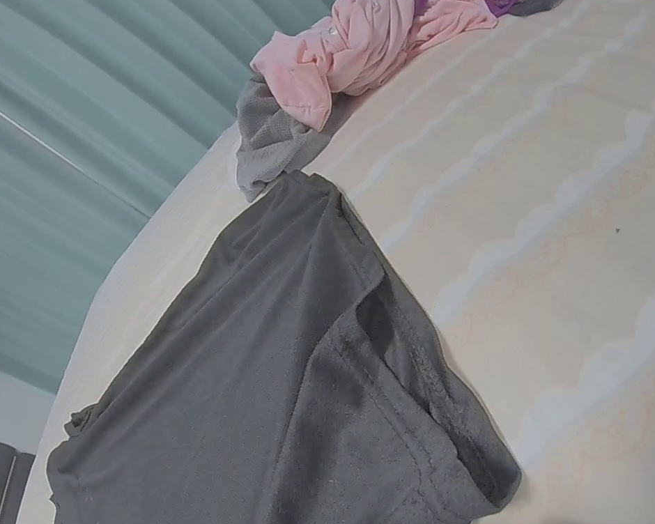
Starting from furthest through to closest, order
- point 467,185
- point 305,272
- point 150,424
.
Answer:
point 150,424, point 305,272, point 467,185

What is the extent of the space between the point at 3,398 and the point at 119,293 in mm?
2009

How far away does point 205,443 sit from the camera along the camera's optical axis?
0.735ft

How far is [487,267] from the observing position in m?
0.17

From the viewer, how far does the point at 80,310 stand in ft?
6.00

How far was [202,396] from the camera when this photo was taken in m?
0.26

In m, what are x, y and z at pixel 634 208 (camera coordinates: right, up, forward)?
(0.133, 0.032, 0.133)

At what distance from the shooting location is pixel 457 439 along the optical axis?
4.63 inches

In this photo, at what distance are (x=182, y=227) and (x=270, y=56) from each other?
40.8cm

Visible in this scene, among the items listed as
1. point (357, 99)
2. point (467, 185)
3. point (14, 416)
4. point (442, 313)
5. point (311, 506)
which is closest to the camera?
point (311, 506)

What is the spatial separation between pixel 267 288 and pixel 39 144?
1.73m

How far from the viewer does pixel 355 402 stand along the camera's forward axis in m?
0.16

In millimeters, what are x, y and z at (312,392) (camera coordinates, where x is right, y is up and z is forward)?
(-7, -63, 169)

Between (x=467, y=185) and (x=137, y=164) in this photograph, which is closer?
(x=467, y=185)

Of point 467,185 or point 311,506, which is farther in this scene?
point 467,185

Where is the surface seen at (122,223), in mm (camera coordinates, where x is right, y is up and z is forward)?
(-982, 228, 1653)

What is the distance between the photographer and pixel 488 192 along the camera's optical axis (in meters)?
0.20

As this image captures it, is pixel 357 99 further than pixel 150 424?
Yes

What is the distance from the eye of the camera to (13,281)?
162.3 centimetres

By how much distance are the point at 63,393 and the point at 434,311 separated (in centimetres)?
110.4

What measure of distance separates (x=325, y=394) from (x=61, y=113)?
70.26 inches

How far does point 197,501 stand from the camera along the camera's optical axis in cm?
19.2

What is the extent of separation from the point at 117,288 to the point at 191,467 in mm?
914
